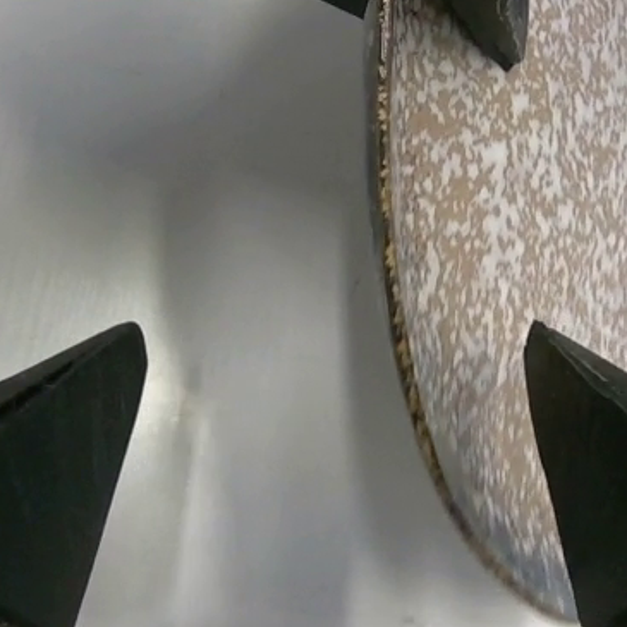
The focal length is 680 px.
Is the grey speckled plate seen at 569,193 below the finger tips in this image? no
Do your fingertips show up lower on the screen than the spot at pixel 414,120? yes
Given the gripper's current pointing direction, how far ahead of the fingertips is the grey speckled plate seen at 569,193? approx. 5.8 cm
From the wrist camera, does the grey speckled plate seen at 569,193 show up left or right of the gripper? right
